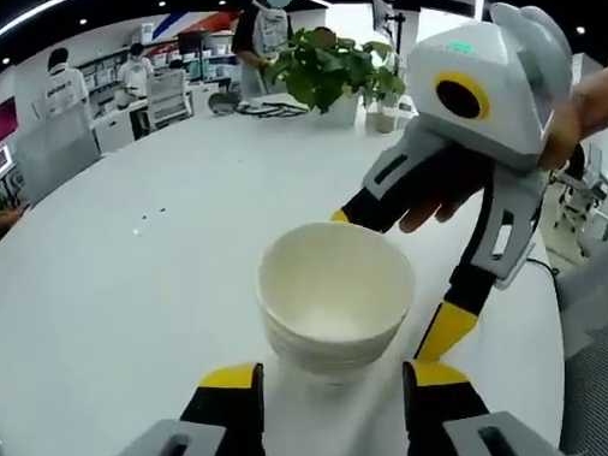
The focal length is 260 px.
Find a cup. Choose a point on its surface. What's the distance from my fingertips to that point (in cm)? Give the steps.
Where the fingertips would meet: at (325, 346), depth ≈ 12.4 cm
Cup: at (333, 288), depth ≈ 12.1 cm
Ahead = object depth − fingertip depth = 12.1 − 12.4 = -0.3 cm
Right of the fingertips ≈ 0.4 cm
Down from the fingertips ≈ -3.1 cm
Distance = √(ahead² + right² + down²) = √((-0.3)² + 0.4² + (-3.1)²) = 3.1 cm
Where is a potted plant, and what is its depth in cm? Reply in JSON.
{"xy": [326, 71], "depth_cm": 53.5}
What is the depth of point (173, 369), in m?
0.173
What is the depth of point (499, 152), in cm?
10.3
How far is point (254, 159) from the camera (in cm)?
49.2
